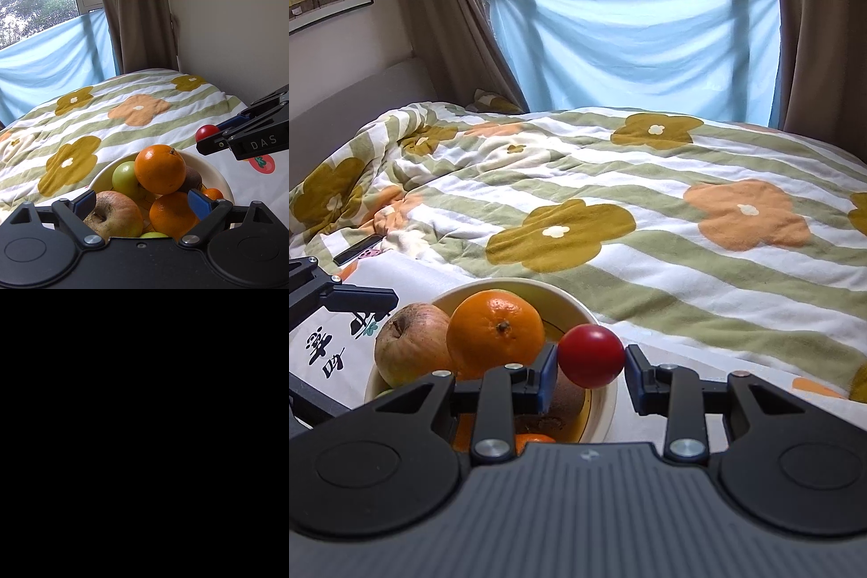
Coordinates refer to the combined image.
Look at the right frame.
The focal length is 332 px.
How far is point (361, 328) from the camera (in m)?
0.311
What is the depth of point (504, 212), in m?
0.781
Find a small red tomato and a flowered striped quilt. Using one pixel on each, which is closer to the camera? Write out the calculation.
Small red tomato: pixel (590, 354), depth ≈ 14.2 cm
Flowered striped quilt: pixel (673, 222), depth ≈ 65.0 cm
Depths: 14.2 < 65.0
Closer: small red tomato
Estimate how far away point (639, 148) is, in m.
0.910
